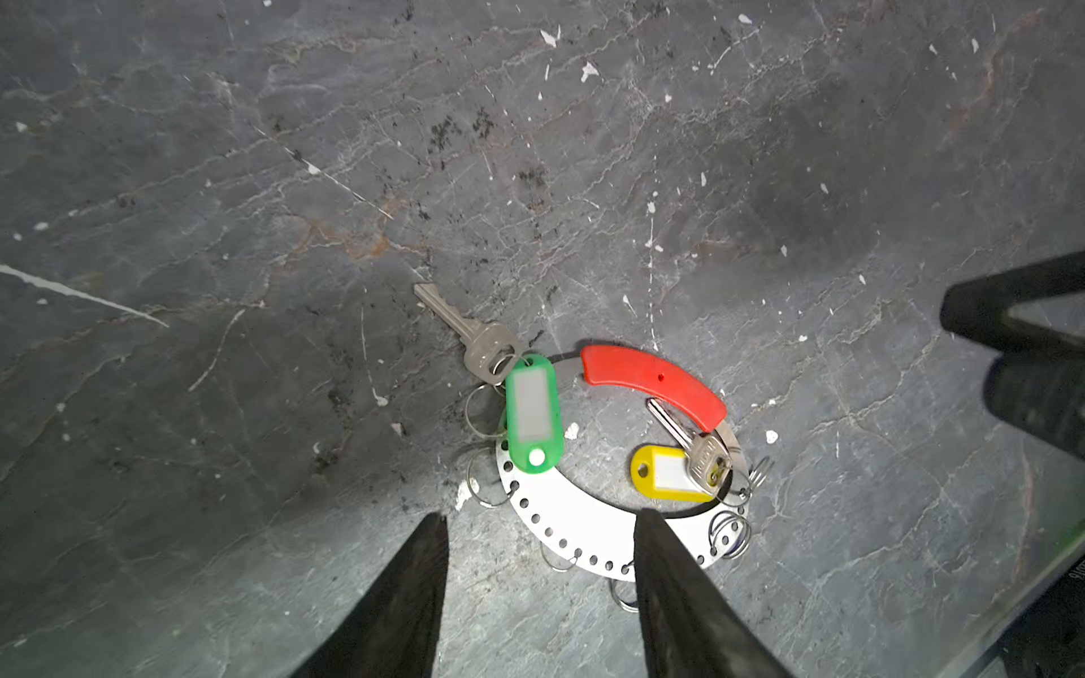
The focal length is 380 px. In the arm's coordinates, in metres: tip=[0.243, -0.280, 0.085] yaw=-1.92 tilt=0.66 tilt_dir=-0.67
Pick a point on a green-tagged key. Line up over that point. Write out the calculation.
Green-tagged key: at (537, 441)
Where the gripper would land: (498, 474)
Offset right in the image ≈ 0.013 m
Offset up in the image ≈ 0.015 m
Image right, in the arm's axes = (cos(yaw), sin(yaw)) = (cos(-1.92), sin(-1.92)) = (-0.342, -0.940)
Image up, in the arm's axes = (-sin(yaw), cos(yaw)) = (0.940, -0.342)
Move = offset right · image right + offset up · image up = 0.013 · (-0.342, -0.940) + 0.015 · (0.940, -0.342) = (0.010, -0.017) m
Goal = tip + move = (0.243, -0.280) + (0.010, -0.017) = (0.253, -0.297) m
Distance to move = √(0.010² + (-0.017)²) = 0.01972 m
Lined up already (within 0.02 m)? 0.01972 < 0.02, so yes
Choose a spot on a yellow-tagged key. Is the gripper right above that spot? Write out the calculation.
Yellow-tagged key: at (657, 464)
Where the gripper would land: (498, 474)
Offset right in the image ≈ 0.077 m
Offset up in the image ≈ 0.000 m
Image right, in the arm's axes = (cos(yaw), sin(yaw)) = (cos(-1.92), sin(-1.92)) = (-0.342, -0.940)
Image up, in the arm's axes = (-sin(yaw), cos(yaw)) = (0.940, -0.342)
Move = offset right · image right + offset up · image up = 0.077 · (-0.342, -0.940) + 0.000 · (0.940, -0.342) = (-0.026, -0.072) m
Goal = tip + move = (0.243, -0.280) + (-0.026, -0.072) = (0.217, -0.352) m
Distance to move = √((-0.026)² + (-0.072)²) = 0.077 m
Lined up (within 0.02 m)? 0.077 ≥ 0.02, so no
